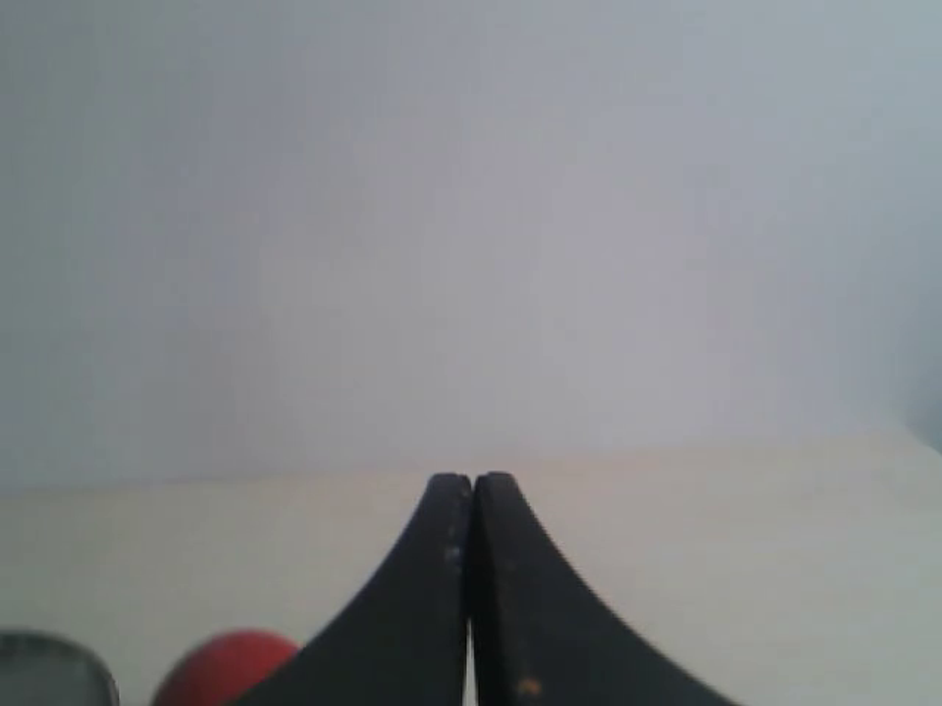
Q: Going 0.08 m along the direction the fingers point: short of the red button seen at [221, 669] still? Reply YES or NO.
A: YES.
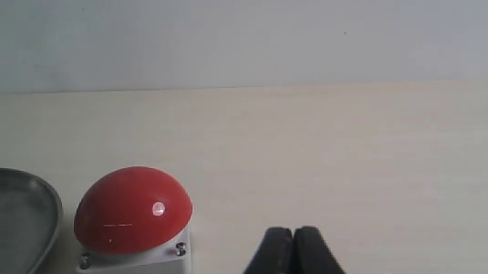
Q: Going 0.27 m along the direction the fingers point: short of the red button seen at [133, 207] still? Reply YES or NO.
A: NO.
